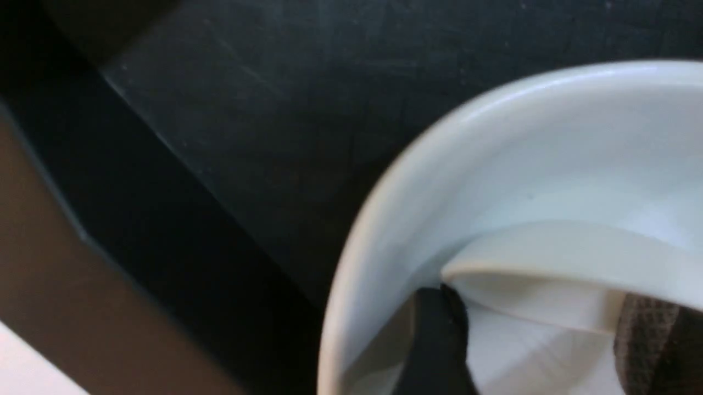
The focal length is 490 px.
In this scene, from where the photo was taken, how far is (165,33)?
0.333 feet

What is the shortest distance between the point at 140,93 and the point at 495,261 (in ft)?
0.28

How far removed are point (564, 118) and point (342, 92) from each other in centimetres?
4.6

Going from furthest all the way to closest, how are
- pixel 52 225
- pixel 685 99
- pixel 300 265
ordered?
pixel 300 265 → pixel 685 99 → pixel 52 225

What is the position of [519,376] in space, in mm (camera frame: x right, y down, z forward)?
(42, 44, 127)

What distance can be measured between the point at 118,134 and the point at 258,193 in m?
0.03

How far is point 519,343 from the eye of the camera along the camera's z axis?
0.410 ft

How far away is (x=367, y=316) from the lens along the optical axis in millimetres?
107

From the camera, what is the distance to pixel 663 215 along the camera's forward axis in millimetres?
116

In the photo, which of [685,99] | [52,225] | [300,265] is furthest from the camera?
[300,265]

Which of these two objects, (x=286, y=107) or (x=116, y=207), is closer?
(x=116, y=207)

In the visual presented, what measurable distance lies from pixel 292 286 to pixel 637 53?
9.5cm

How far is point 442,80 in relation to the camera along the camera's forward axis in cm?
10.9

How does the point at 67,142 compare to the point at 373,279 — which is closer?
the point at 67,142

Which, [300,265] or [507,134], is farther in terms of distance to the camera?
[300,265]

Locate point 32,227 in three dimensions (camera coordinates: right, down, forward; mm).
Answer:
(-49, 4, 77)

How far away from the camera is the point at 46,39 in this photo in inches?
3.72

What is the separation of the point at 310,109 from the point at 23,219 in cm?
5.7

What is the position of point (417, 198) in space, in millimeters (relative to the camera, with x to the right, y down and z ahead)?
(14, -1, 103)

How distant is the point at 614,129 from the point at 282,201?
73mm

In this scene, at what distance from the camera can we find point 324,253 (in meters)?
0.12

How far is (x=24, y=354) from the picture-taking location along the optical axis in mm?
120

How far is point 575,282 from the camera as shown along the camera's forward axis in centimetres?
11.7
